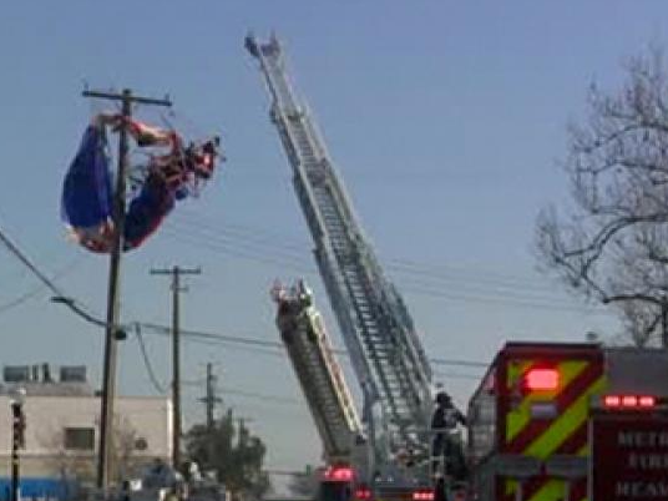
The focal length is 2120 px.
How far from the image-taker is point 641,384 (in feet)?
47.2

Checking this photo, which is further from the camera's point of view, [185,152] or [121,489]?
[185,152]

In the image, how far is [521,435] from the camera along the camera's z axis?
1422 centimetres

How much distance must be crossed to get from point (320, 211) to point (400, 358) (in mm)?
5887

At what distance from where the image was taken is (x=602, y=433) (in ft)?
46.9

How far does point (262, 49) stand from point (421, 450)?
95.2 feet

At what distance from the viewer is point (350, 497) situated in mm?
31084

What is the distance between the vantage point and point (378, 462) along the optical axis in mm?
35218

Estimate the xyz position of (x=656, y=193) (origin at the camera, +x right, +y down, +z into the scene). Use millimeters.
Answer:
(4262, -750, 27944)

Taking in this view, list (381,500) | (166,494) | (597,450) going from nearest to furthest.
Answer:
(597,450), (381,500), (166,494)

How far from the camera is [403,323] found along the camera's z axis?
5208 centimetres

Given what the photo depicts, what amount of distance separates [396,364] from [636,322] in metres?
17.6

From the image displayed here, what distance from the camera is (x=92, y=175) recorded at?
50.4 meters

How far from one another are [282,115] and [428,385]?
11.3 metres

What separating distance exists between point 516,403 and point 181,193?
37.9 metres

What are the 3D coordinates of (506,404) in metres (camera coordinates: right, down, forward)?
(1.16, 1.04, 14.25)

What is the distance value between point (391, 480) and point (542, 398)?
48.5ft

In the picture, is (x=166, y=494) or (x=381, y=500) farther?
(x=166, y=494)

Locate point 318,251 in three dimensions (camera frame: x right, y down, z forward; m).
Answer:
(-0.40, 0.02, 54.54)

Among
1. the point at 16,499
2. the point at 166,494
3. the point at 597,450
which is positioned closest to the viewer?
the point at 597,450

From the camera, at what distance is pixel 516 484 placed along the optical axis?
46.9ft

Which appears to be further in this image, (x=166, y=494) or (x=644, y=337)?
(x=166, y=494)

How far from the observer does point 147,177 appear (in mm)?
51281
